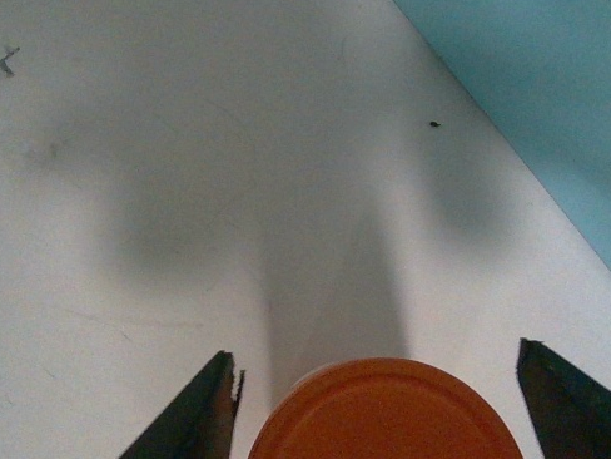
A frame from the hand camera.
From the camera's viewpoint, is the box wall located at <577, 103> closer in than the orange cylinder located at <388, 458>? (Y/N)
N

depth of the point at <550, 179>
about 0.170 m

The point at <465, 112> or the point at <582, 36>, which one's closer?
the point at <582, 36>

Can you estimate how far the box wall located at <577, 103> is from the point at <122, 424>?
about 0.160 m

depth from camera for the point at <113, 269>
about 0.159 m

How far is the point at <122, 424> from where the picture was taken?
about 0.146 m

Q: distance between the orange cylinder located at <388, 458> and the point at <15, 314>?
about 0.129 m

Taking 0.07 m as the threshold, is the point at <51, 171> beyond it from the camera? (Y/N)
Y

